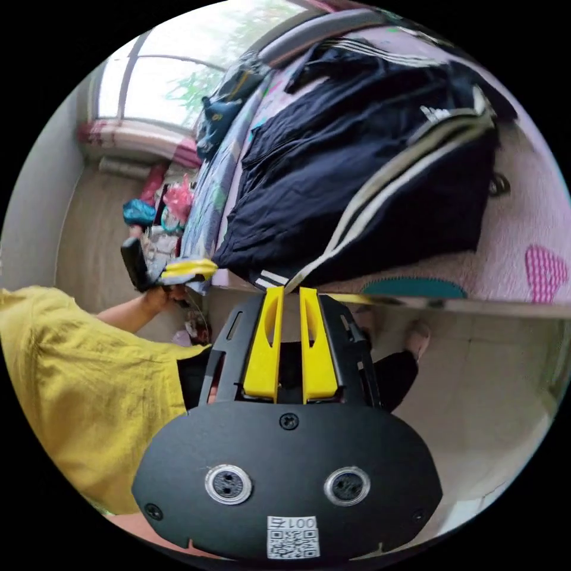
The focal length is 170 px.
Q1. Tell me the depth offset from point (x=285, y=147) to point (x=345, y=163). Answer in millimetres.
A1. That's about -144 mm.

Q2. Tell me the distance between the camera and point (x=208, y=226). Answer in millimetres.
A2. About 667 mm.

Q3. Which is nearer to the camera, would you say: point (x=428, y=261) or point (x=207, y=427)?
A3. I'd say point (x=207, y=427).

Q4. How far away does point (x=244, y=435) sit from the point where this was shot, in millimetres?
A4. I'd say 40 mm.

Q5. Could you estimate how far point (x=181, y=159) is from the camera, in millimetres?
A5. About 1708 mm from the camera.

